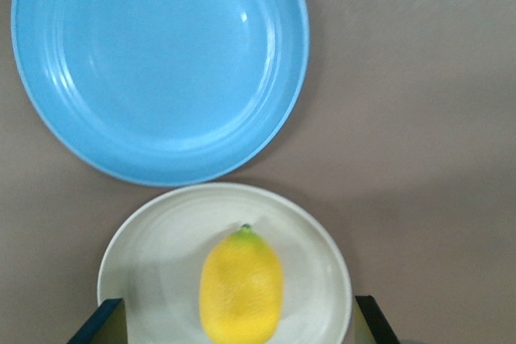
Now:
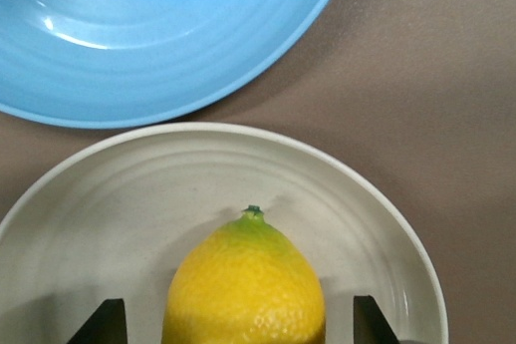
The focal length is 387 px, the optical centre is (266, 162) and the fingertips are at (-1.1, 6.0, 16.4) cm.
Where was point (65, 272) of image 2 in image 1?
[142, 258]
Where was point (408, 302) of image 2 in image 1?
[329, 270]
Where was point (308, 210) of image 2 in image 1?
[276, 224]
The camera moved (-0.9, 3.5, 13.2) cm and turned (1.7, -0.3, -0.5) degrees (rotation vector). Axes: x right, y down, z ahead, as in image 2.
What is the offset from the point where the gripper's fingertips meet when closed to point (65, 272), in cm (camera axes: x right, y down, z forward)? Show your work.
In image 1: (142, 258)
Lens distortion: small
With the camera's turn undone = (142, 258) rotated by (-1.7, 0.3, 0.5) degrees = (142, 269)
Shift in x = 142 - 65 = 77 px
Pixels from centre = 142 - 266 = -124 px
Depth = (focal length * move right - pixels from centre * move ahead) / shift = (387 * (-0.9) - (-124) * 13.2) / 77 = (-348.3 - (-1636.8)) / 77 = 1288.5 / 77 = 16.7 cm
Right of the camera = (x - centre x) * depth / focal length = (65 - 266) * 16.7 / 387 = -8.7 cm
Down from the camera = (y - centre y) * depth / focal length = (272 - 162) * 16.7 / 387 = 4.7 cm
Offset = (right, down, depth) - fingertips = (-8.7, 4.7, 16.7) - (-1.1, 6.0, 16.4) = (-7.6, -1.3, 0.3) cm
Would closing now pinch that exact spot? no
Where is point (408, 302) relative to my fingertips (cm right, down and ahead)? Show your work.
In image 1: (329, 270)
Lens distortion: small
With the camera's turn undone = (329, 270) rotated by (-1.7, 0.3, 0.5) degrees = (331, 283)
Shift in x = 331 - 408 = -77 px
Pixels from centre = 331 - 266 = 65 px
Depth = (focal length * move right - pixels from centre * move ahead) / shift = (387 * (-0.9) - 65 * 13.2) / (-77) = (-348.3 - 858) / (-77) = -1206.3 / (-77) = 15.7 cm
Right of the camera = (x - centre x) * depth / focal length = (408 - 266) * 15.7 / 387 = 5.8 cm
Down from the camera = (y - centre y) * depth / focal length = (302 - 162) * 15.7 / 387 = 5.7 cm
Offset = (right, down, depth) - fingertips = (5.8, 5.7, 15.7) - (-1.1, 6.0, 16.4) = (6.9, -0.3, -0.7) cm
Would closing now pinch that exact spot? no
